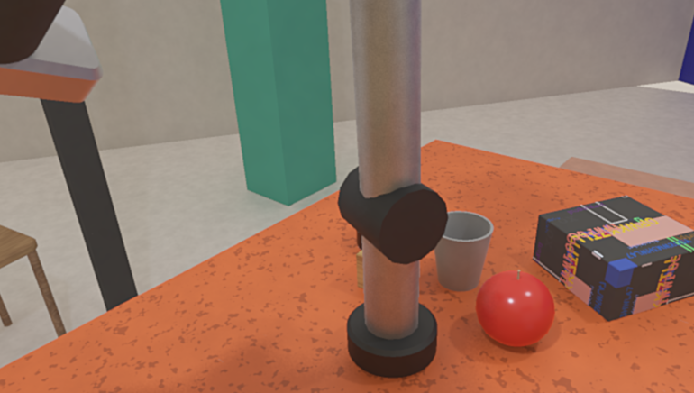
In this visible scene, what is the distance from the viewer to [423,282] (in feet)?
2.10

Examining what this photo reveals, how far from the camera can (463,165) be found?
960 millimetres

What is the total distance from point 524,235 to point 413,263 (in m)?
0.32

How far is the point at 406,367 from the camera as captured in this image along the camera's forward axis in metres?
0.49

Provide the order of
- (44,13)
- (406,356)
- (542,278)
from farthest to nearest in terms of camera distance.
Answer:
(542,278)
(406,356)
(44,13)

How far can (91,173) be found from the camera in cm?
150.9

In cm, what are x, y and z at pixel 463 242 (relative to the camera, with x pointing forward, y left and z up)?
(57.9, -13.0, -5.1)

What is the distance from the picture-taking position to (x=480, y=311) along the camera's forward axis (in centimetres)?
52.4

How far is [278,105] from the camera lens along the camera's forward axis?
2.49 m

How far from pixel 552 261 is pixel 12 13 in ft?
1.94

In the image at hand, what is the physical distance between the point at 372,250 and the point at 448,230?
20.6cm

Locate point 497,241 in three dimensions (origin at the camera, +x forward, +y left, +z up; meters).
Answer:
(0.720, -0.207, -0.062)

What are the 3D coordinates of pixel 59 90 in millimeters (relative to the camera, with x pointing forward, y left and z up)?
(264, 143, 53)

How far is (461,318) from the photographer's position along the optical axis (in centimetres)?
57.8

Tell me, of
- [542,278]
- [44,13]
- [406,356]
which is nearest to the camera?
[44,13]

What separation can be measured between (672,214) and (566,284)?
27.6 cm

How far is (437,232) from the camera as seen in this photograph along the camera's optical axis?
0.46 metres

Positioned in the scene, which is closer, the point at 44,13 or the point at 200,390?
the point at 44,13

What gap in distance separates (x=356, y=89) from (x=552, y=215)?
350 mm

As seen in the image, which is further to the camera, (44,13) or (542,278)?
(542,278)

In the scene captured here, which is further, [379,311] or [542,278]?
[542,278]

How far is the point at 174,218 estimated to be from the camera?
2.67m

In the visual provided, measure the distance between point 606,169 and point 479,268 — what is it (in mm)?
1675
